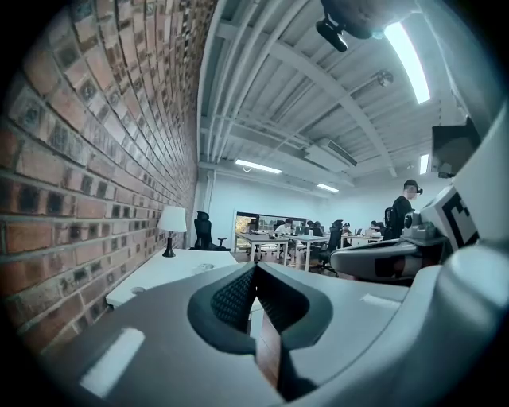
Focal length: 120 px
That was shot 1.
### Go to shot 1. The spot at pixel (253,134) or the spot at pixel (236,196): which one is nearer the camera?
spot at pixel (253,134)

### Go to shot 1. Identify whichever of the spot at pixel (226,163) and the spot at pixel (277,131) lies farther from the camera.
spot at pixel (226,163)

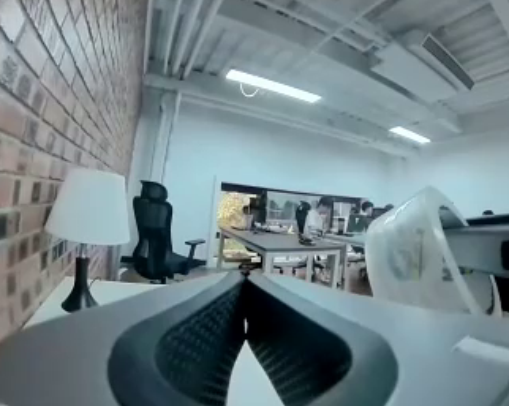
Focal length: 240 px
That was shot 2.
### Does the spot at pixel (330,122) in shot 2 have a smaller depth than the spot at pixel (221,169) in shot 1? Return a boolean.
false

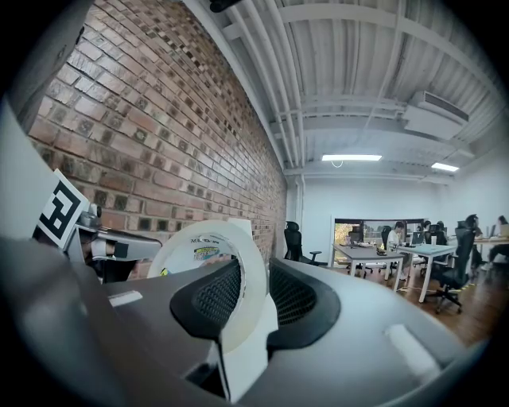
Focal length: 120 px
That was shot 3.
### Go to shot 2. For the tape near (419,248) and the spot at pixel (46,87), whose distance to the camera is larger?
spot at pixel (46,87)

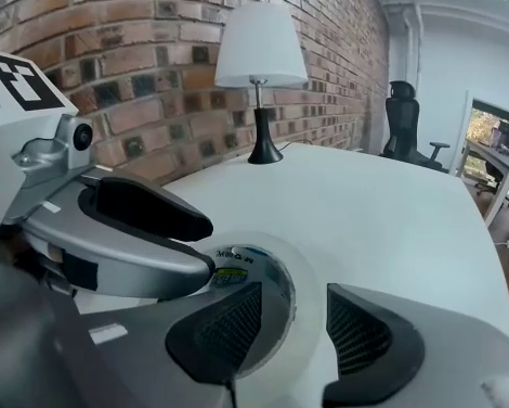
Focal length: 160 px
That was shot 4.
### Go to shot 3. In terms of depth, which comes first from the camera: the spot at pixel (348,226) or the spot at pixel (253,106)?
spot at pixel (253,106)

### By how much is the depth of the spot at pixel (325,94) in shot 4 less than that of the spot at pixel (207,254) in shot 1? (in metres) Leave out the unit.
0.22

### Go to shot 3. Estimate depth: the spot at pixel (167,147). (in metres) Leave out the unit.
0.40

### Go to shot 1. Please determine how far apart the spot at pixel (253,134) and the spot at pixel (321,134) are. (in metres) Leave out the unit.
1.47

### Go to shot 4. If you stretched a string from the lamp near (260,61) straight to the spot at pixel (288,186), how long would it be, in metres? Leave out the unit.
0.24

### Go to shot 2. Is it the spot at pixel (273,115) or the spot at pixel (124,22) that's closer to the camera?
spot at pixel (124,22)

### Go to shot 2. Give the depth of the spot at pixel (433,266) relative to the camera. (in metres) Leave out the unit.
0.11

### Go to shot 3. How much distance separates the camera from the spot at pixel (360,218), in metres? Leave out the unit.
2.67

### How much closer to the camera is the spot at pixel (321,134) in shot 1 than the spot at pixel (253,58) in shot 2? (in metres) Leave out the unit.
0.59

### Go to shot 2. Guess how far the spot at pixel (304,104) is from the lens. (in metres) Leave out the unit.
3.53

